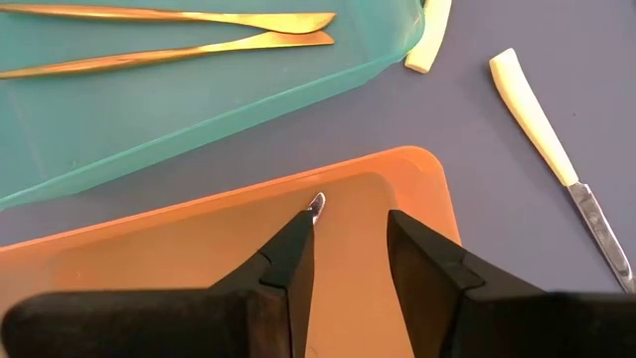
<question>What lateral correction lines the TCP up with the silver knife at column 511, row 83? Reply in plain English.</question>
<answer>Estimate: 0.129 m right.</answer>
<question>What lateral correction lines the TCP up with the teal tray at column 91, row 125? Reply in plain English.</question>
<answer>Estimate: 0.160 m left.</answer>
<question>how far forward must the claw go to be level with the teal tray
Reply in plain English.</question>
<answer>That'd be 0.115 m.</answer>
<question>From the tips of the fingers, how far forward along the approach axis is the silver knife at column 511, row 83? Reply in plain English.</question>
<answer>0.145 m along the approach axis.</answer>
